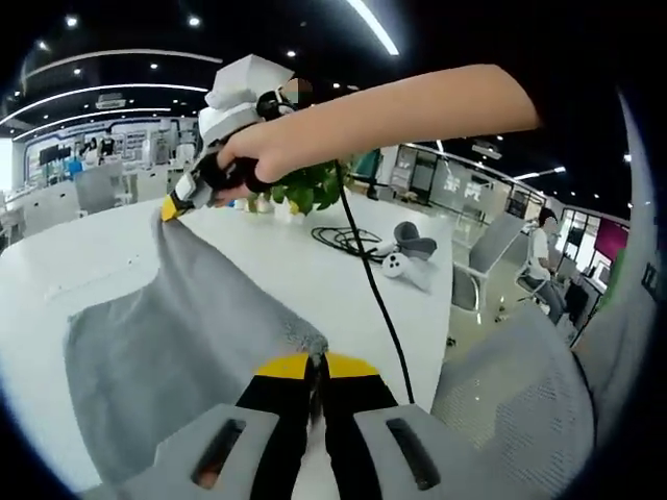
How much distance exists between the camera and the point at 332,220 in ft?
2.937

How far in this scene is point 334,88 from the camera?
362.4cm

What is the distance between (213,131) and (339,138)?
0.139 m

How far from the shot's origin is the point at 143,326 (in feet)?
0.730

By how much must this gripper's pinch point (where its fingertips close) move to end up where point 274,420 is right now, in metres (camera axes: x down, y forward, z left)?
(0.000, -0.073, 0.013)

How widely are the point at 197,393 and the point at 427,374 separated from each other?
0.997 ft

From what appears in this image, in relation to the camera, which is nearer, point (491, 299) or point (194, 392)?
point (194, 392)

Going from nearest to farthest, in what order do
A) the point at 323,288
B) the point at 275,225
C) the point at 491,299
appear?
the point at 323,288 < the point at 275,225 < the point at 491,299

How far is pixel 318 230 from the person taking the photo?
2.438ft

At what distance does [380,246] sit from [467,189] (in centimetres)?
592.5

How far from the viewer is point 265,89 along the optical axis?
2680 mm

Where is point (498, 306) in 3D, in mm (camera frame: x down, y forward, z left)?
(646, 2008, -2090)

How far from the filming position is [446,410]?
203 millimetres

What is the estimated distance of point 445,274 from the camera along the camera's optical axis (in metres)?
0.604

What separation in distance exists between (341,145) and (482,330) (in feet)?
7.249

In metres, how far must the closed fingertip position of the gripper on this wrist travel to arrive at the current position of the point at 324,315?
0.240

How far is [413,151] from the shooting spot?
17.809 ft

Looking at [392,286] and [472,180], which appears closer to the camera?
[392,286]

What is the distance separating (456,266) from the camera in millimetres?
948

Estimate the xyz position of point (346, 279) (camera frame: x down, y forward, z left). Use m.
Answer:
(0.058, 0.480, -0.045)

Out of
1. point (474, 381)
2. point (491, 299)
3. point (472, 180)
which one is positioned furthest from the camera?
point (472, 180)

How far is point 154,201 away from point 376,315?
3.292 feet

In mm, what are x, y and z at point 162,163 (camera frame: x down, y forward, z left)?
(-1348, 2415, 2446)

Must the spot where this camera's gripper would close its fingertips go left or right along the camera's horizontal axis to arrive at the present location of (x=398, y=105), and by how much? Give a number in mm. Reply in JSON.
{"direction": "right", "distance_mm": 58}

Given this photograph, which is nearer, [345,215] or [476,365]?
[476,365]

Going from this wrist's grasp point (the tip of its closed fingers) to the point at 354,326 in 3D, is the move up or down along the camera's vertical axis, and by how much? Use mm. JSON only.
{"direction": "down", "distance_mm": 69}

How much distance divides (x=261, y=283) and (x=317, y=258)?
18.3 cm
